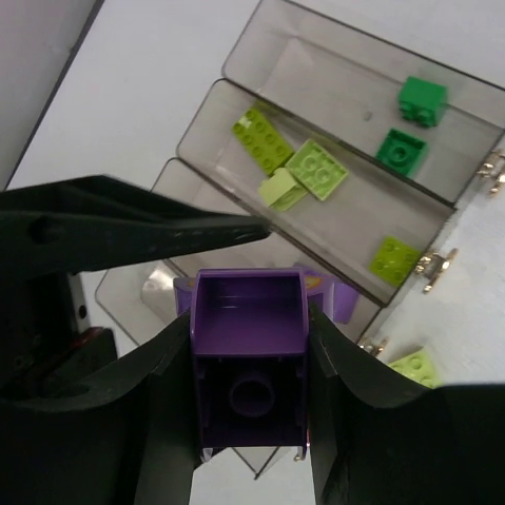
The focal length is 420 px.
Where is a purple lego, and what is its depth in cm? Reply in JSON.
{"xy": [251, 316], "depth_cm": 12.7}
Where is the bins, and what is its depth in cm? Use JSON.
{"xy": [278, 42], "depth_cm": 38.3}
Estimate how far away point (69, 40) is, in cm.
59.8
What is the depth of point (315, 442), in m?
0.098
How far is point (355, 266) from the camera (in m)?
0.347
